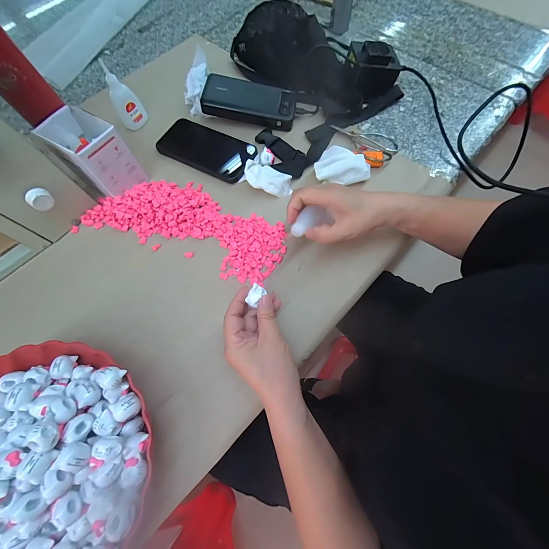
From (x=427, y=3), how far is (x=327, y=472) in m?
0.92

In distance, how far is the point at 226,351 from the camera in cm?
26.4

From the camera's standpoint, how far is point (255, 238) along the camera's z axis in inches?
14.29

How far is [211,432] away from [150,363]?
0.11 metres

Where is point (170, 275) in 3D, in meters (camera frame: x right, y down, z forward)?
(-0.147, 0.001, 0.364)

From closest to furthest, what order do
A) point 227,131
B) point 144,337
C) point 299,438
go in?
point 299,438 → point 144,337 → point 227,131

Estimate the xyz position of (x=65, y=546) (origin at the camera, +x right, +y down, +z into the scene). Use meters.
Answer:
(-0.187, 0.244, 0.231)

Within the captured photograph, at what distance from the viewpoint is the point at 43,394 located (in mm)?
270

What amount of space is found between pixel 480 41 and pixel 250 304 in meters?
0.72

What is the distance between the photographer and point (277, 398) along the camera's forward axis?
25.1 centimetres

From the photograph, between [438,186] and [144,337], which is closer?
[144,337]

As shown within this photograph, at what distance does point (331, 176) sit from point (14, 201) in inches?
16.47

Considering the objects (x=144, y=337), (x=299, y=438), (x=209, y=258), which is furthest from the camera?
(x=209, y=258)

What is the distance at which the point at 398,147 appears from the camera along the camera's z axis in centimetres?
42.6

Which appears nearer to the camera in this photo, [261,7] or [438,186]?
[438,186]

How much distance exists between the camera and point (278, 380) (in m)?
0.26

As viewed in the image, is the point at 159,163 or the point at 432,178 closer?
the point at 432,178

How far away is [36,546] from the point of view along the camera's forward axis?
0.757 feet

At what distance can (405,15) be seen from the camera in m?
0.57

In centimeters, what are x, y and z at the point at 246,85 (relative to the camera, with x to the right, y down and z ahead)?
(-4.7, -32.4, 44.2)

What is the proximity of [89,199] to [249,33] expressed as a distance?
17.37 inches

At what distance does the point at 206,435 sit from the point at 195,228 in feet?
0.87

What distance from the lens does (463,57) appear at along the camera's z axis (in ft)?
1.69
